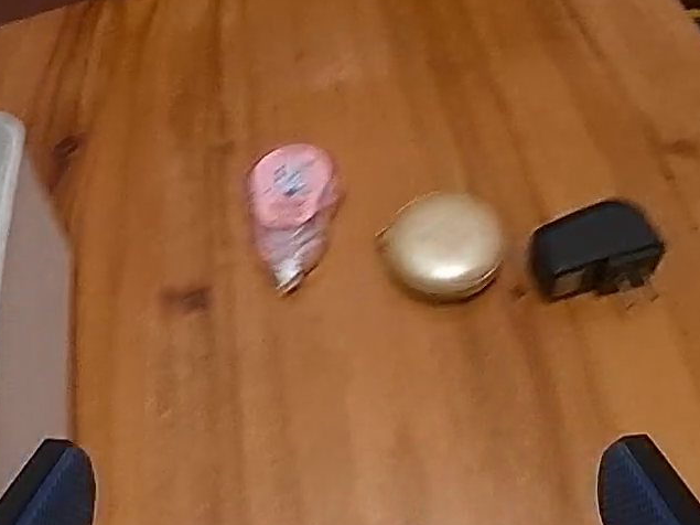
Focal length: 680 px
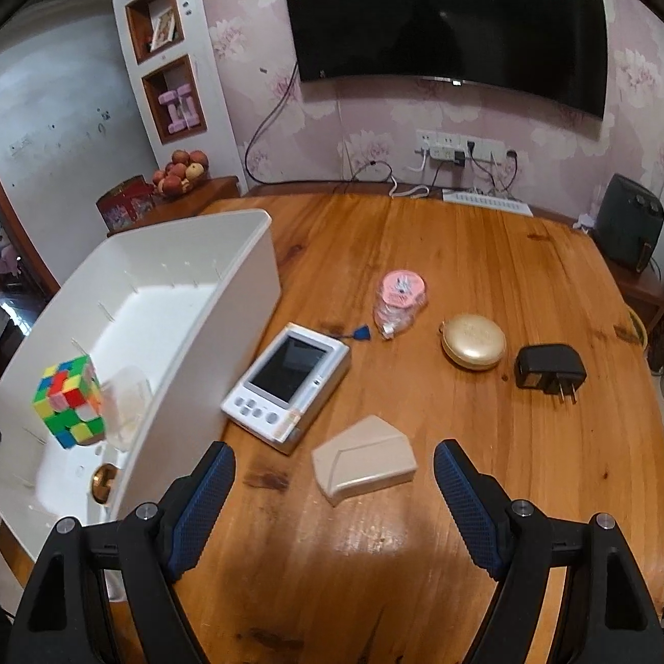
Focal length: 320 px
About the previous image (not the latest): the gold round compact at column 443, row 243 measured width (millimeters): 56
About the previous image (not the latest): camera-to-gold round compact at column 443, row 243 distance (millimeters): 308
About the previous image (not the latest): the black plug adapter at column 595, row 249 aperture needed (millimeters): 41
